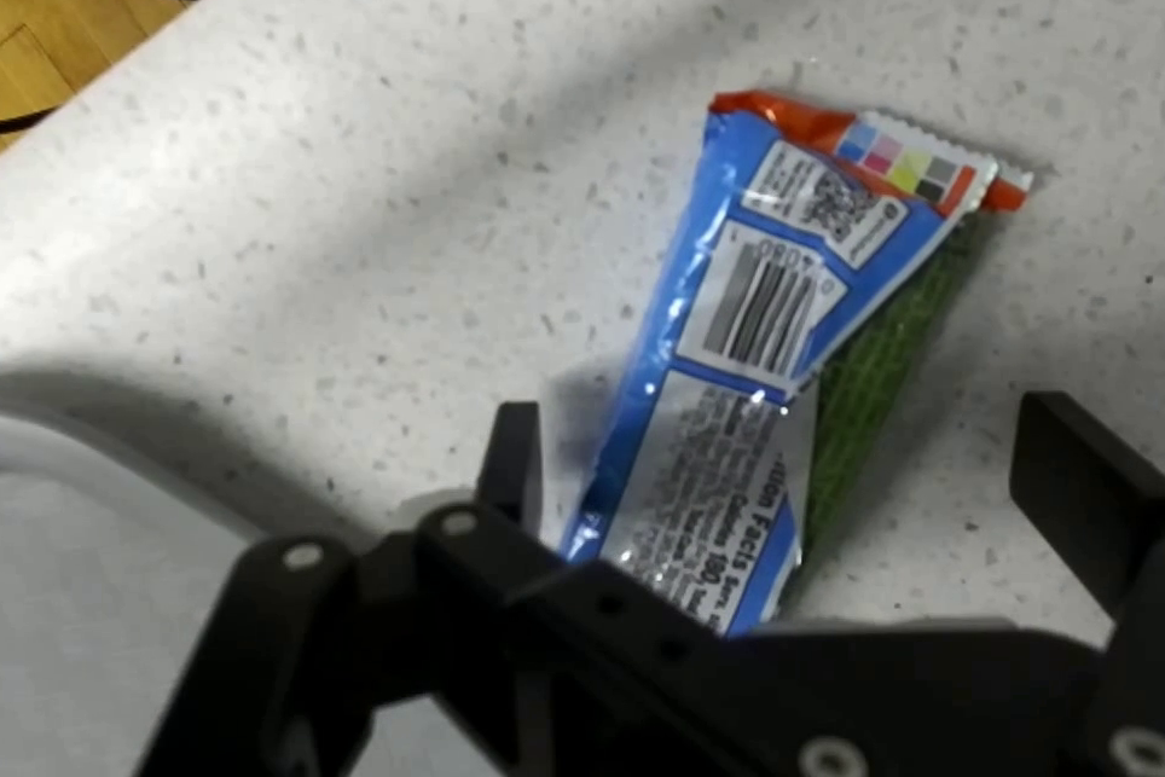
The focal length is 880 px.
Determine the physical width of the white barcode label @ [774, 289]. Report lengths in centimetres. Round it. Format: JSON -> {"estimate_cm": 2}
